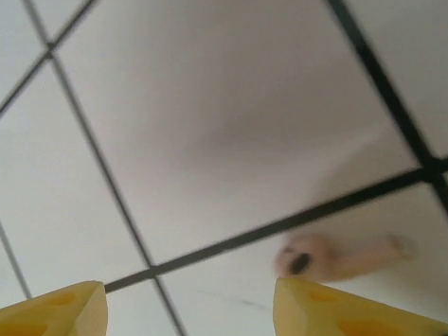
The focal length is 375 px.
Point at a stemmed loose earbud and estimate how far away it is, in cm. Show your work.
Location: (333, 257)
Endpoints: (276, 257), (409, 257)
Apparent span = 409 - 276 = 133 px
Actual span: about 3.5 cm
Depth = focal length * actual span / apparent span = 375 * 3.5 / 133 = 9.9 cm
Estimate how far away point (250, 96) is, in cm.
10.8
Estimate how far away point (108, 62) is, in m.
0.138
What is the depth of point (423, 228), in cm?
8.9
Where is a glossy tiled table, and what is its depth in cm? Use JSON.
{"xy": [210, 72], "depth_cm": 11.4}
